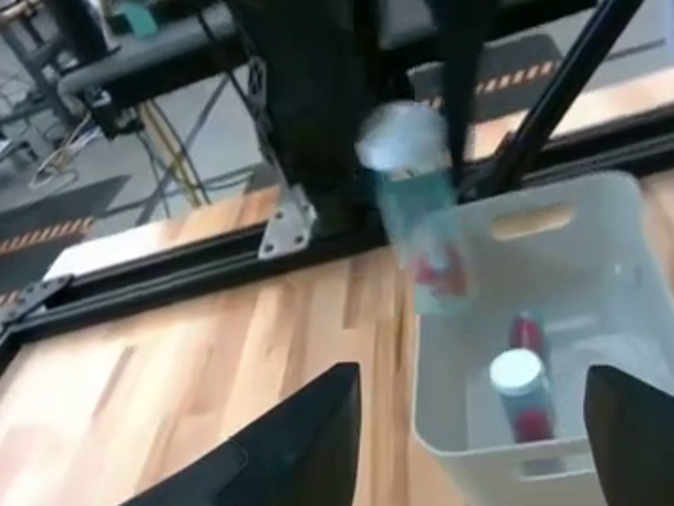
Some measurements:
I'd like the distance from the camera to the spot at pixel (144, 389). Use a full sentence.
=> From the lens, the spot at pixel (144, 389) is about 525 millimetres away.
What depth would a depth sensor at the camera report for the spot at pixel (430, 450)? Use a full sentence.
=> In camera coordinates, the spot at pixel (430, 450) has a depth of 266 millimetres.
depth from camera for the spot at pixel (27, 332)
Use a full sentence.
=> Along the camera's viewing axis, the spot at pixel (27, 332) is 658 millimetres out.
